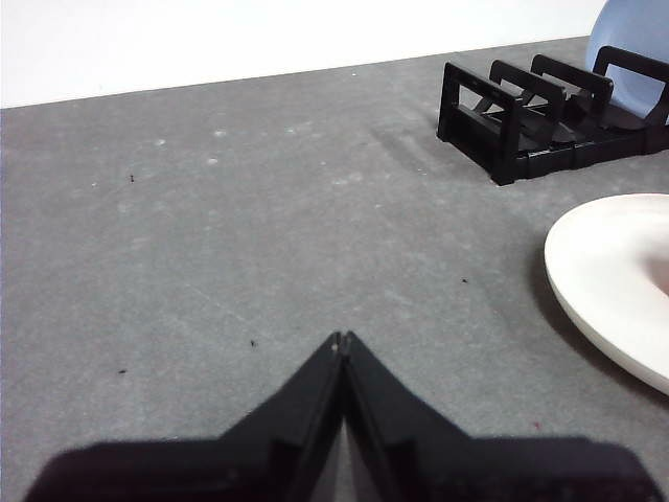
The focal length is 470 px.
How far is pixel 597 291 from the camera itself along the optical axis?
1.001 feet

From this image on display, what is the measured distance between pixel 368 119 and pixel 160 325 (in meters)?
0.361

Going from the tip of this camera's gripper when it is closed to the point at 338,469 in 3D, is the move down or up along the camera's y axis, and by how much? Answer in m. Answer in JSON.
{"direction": "down", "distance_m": 0.071}

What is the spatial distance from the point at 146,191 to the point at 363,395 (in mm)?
390

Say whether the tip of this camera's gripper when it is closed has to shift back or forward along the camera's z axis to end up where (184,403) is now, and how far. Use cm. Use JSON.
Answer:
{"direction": "forward", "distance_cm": 11.5}

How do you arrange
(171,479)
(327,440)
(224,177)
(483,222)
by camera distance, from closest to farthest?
(171,479)
(327,440)
(483,222)
(224,177)

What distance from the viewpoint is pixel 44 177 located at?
458mm

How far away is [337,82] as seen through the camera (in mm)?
674

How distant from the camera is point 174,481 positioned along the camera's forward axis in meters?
0.052

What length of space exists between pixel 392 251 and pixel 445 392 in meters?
0.125

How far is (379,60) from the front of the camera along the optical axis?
757 mm

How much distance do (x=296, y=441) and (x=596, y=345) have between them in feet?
0.750

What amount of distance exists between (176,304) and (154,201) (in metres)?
0.145

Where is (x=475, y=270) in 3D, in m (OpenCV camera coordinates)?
(0.092, 0.013, 0.329)

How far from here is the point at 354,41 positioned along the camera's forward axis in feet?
2.392

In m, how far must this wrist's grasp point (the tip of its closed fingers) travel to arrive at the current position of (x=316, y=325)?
0.159

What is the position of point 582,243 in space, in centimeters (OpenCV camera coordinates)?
(16.7, -0.6, 33.2)

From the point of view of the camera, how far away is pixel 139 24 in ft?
2.042

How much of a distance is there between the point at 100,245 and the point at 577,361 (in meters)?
0.336

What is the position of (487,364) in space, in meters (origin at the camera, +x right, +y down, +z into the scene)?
(0.080, 0.062, 0.263)

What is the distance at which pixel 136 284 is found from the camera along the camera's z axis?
0.324 metres

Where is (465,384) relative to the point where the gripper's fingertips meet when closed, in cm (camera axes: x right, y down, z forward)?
(6.6, 4.4, 12.0)

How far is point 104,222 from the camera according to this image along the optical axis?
390 mm

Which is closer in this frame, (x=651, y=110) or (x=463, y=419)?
(x=463, y=419)

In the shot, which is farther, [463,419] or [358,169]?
[358,169]

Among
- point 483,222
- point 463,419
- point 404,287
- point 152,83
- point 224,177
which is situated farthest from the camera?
point 152,83

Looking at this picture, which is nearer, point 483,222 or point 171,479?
point 171,479
